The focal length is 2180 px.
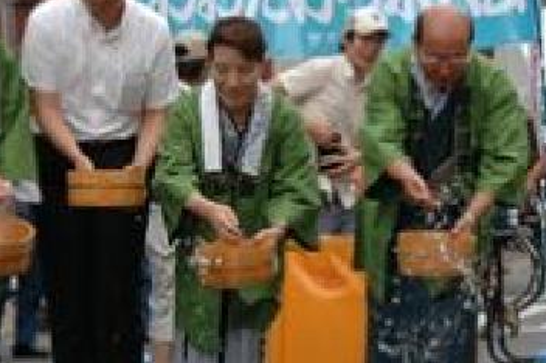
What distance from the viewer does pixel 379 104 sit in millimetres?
7881

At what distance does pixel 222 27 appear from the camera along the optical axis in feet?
25.3

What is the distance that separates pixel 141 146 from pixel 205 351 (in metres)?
0.77

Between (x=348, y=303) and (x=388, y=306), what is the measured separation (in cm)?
177

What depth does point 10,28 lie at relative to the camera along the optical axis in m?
37.4

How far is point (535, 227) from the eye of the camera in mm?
19310

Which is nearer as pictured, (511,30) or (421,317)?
(421,317)

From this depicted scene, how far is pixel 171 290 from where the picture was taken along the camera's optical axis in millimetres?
10522

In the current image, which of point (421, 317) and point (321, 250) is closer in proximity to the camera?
point (421, 317)

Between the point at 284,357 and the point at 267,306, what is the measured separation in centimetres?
212

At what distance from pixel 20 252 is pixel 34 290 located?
5784 millimetres

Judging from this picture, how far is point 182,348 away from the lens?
7.83 metres

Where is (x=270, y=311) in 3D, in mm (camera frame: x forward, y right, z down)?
(7832, -8, 464)

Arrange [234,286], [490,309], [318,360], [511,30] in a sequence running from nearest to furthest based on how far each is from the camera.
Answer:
[234,286] → [318,360] → [490,309] → [511,30]

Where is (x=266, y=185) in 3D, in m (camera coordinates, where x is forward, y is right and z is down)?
(7.79, -0.02, 0.01)

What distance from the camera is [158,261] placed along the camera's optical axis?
419 inches

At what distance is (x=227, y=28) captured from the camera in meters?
7.70

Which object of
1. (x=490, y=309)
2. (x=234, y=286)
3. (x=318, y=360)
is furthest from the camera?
(x=490, y=309)

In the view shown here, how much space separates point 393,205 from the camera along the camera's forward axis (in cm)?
790

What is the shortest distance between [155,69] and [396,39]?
394 inches

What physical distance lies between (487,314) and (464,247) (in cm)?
434

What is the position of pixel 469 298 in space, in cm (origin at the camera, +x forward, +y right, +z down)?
(792, 71, 43)

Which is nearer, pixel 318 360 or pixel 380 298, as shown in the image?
pixel 380 298
